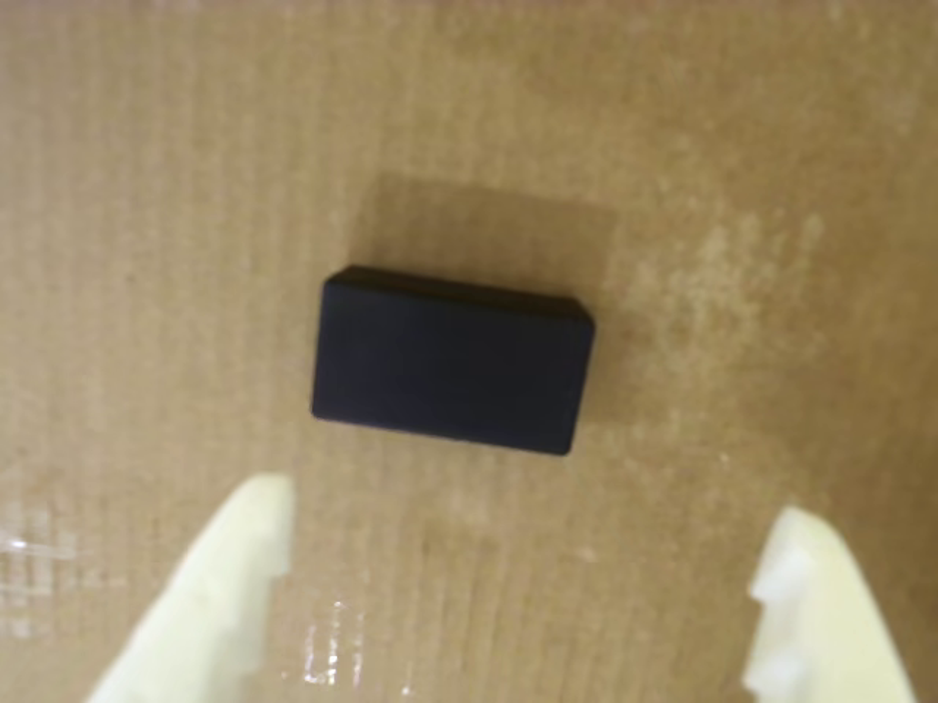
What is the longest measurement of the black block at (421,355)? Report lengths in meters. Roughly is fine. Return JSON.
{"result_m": 0.04}
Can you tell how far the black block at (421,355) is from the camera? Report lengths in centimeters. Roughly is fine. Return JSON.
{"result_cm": 17}
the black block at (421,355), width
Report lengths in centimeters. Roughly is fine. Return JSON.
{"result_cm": 2}
